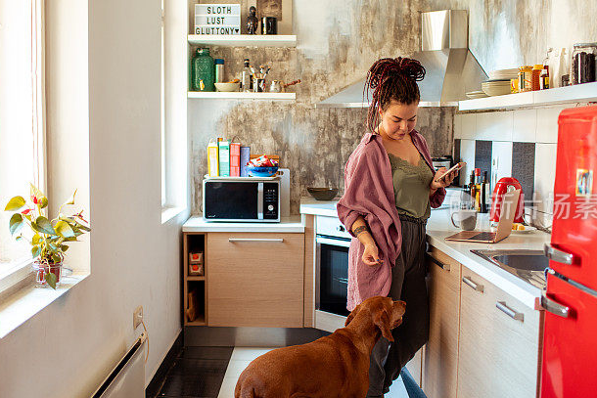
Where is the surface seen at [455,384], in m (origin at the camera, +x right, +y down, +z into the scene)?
(0.59, 0.70, 2.54)

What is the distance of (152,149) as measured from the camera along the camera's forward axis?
126 inches

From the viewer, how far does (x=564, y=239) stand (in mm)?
1683

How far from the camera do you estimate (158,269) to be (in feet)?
10.8

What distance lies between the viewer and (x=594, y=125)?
5.05 feet

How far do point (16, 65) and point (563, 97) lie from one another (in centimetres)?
173

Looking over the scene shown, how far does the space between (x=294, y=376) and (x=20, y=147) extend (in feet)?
3.62

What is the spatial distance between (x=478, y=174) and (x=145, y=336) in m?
2.00

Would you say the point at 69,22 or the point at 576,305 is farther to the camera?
the point at 69,22

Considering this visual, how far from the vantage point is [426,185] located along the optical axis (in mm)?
2806

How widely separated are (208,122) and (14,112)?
240 cm

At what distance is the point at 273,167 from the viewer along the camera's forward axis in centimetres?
398

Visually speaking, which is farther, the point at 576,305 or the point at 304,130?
the point at 304,130

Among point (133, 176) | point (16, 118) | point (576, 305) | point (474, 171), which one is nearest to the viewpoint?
point (576, 305)

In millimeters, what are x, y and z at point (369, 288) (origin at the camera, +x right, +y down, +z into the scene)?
(285, 362, 2694)

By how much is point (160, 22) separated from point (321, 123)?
4.55ft

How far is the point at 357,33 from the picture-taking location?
434 cm

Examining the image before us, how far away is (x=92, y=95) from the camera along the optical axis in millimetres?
2232

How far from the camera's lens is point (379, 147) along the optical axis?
2.67 meters

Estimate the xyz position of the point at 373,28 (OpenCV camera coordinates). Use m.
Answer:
(0.48, -1.10, 4.33)

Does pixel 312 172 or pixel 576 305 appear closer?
pixel 576 305

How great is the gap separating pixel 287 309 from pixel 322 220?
57 cm

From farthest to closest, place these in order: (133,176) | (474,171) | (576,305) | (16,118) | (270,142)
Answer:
(270,142) → (474,171) → (133,176) → (16,118) → (576,305)
